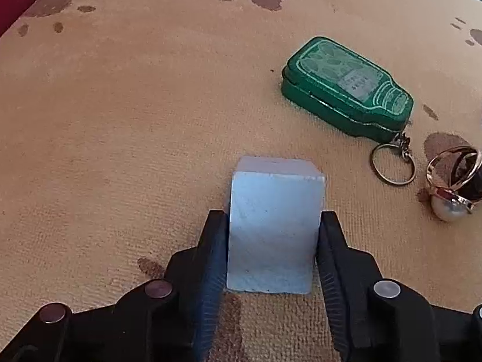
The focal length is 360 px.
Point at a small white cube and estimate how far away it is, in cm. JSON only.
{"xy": [275, 222], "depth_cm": 11.3}
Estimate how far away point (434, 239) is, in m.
0.144
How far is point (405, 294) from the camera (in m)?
0.074
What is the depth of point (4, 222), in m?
0.106
